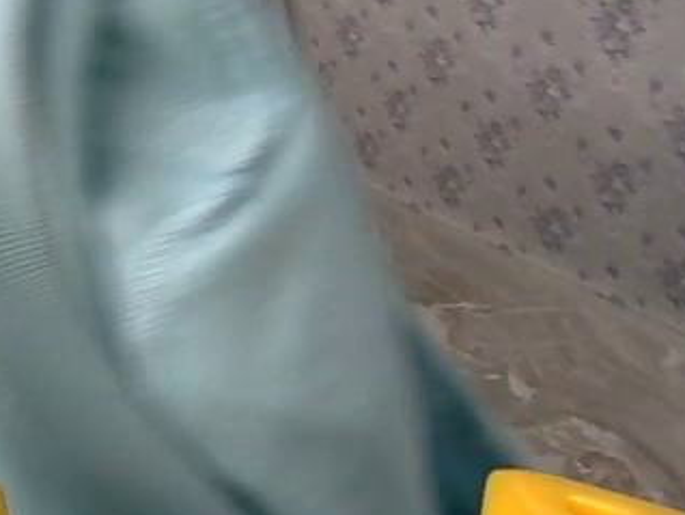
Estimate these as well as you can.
1. Going by depth from the camera, is the point at 386,227 the nearer one relative to the point at 166,192? Answer yes or no.
no
2. the depth at the cloth located at 128,330?
~0.123 m
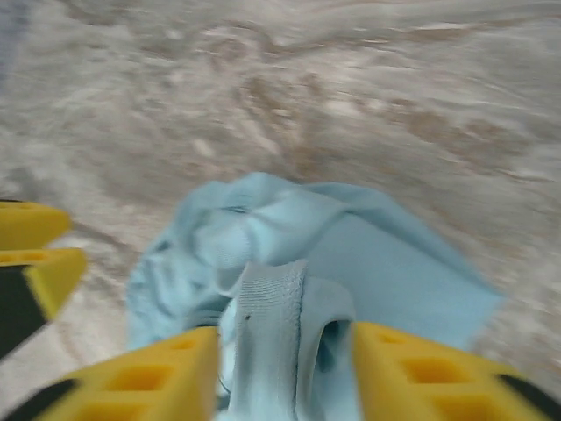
3. Going by depth from the camera, is the point at 483,226 the nearer one relative to the point at 365,130? Answer yes or no.
yes
4. the depth at the point at 197,215?
~0.317 m
